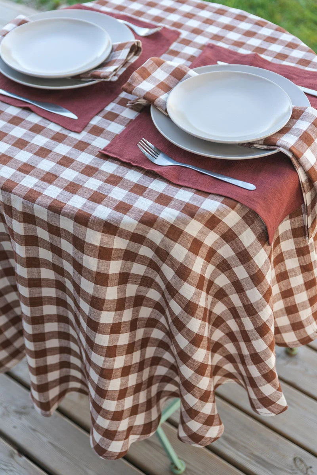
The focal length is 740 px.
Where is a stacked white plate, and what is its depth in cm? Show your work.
Location: (228, 110)
Opposite edges: (155, 124), (304, 94)
Apparent span = √((304 - 155)² + (124 - 94)²) = 152 px
Actual span ≈ 26.0 cm
Distance from the camera = focal length · actual span / apparent span = 740 · 26.0 / 152 = 126.6 cm
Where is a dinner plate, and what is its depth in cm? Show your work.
Location: (217, 147)
Opposite edges: (172, 143), (297, 87)
Apparent span = √((297 - 172)² + (143 - 87)²) = 137 px
Actual span ≈ 22.9 cm
Distance from the camera = focal length · actual span / apparent span = 740 · 22.9 / 137 = 123.7 cm
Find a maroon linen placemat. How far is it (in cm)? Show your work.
Location: (252, 170)
Opposite edges: (113, 138), (302, 201)
Apparent span = √((302 - 113)² + (201 - 138)²) = 199 px
Actual span ≈ 32.0 cm
Distance from the camera = focal length · actual span / apparent span = 740 · 32.0 / 199 = 119.0 cm
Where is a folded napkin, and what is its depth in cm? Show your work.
Location: (155, 82)
Opposite edges: (128, 93), (190, 68)
Apparent span = √((190 - 128)² + (93 - 68)²) = 67 px
Actual span ≈ 11.6 cm
Distance from the camera = focal length · actual span / apparent span = 740 · 11.6 / 67 = 128.1 cm
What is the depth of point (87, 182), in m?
1.196
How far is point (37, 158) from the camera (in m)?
1.235
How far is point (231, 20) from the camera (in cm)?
156.0
